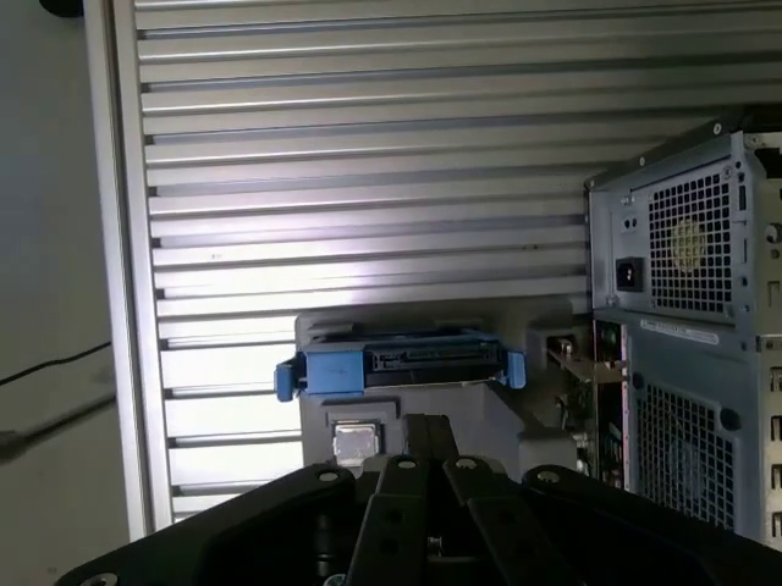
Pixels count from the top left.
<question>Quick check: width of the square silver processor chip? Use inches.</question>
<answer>around 1.4 in</answer>
